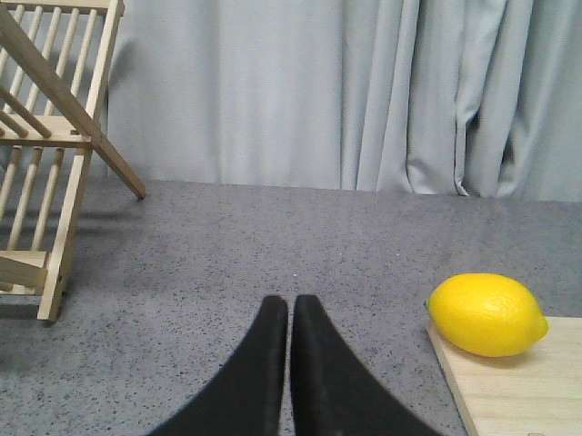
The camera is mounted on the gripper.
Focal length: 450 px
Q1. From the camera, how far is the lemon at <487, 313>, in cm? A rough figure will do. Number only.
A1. 35

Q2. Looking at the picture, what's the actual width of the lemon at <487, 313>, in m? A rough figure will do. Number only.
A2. 0.08

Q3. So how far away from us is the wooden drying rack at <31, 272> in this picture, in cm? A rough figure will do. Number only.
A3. 39

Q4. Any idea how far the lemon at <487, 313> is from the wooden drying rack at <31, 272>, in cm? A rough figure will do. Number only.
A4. 38

